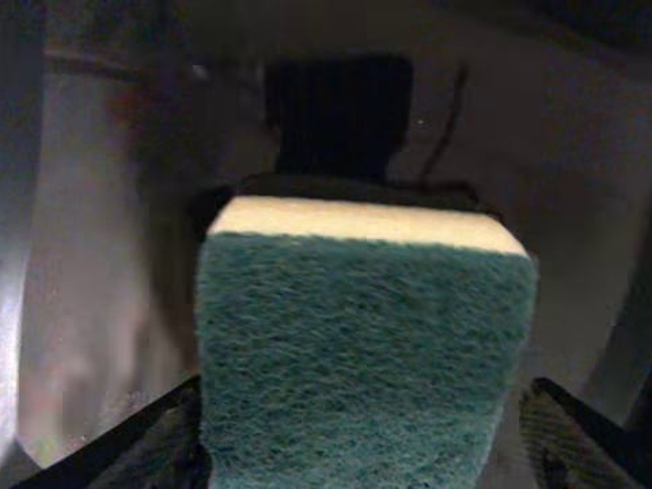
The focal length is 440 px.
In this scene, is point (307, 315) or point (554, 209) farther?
point (554, 209)

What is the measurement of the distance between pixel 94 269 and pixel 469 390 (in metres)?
0.085

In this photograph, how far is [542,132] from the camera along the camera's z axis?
93 mm

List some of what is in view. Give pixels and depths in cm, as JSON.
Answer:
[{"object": "sponge", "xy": [367, 313], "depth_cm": 7.6}]

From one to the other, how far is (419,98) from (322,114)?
2.1 cm

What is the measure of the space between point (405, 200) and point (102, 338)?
78 millimetres

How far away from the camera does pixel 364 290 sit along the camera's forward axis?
2.92 inches

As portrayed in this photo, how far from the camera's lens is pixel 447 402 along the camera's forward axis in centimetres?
8.1

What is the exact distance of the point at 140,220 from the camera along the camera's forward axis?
0.101m

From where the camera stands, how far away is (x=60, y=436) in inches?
4.65

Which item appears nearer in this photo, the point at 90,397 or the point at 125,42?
the point at 125,42

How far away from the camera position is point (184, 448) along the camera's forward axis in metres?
0.085

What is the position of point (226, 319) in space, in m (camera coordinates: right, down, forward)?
(-0.016, 0.013, 0.076)

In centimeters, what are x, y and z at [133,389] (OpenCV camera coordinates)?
(-4.7, 3.6, 11.4)

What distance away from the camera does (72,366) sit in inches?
4.41

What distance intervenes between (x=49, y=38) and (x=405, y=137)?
7.2cm

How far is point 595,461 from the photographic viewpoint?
64 millimetres
